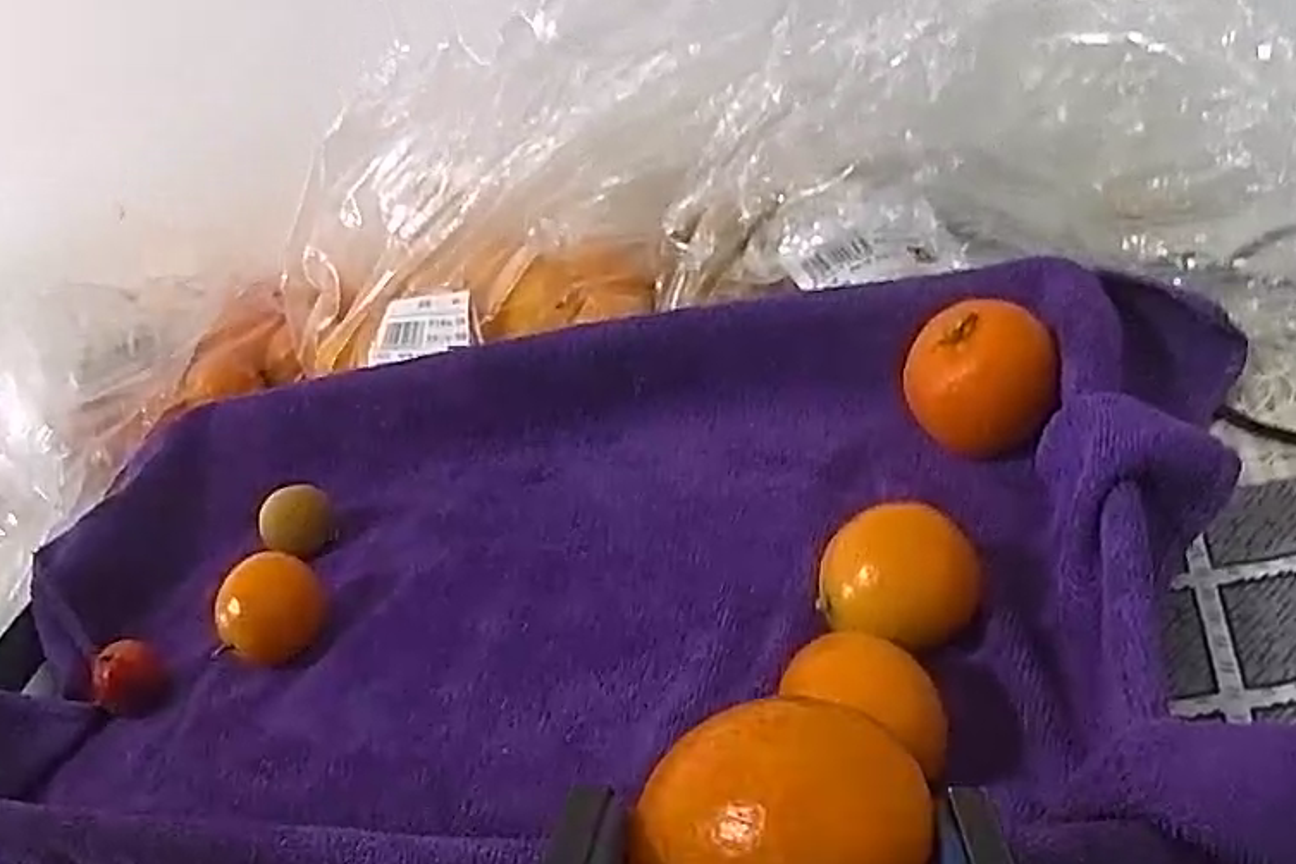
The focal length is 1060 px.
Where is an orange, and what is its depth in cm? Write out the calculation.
Location: (778, 833)
Edge pixels: (629, 833), (931, 833)
Size in pixels = 931 - 629 = 302 px
Real size: about 3.2 cm
Depth = focal length * real size / size in pixels = 1060 * 3.2 / 302 = 11.2 cm
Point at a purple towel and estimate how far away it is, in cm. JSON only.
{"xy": [587, 522], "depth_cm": 30.2}
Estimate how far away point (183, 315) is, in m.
0.432
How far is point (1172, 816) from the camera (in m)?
0.143
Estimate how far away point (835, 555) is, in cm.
22.5
